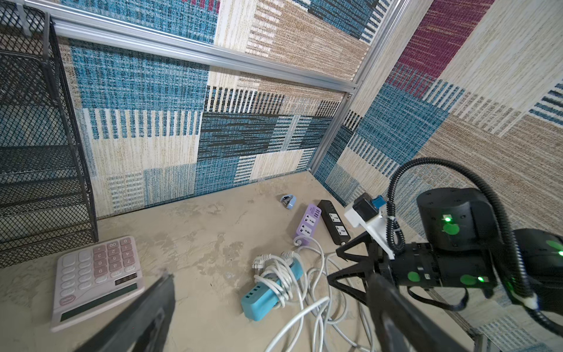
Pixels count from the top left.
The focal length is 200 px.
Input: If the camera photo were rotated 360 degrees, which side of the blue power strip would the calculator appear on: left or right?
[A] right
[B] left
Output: B
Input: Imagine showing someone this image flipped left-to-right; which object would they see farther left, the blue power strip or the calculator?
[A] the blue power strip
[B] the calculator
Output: A
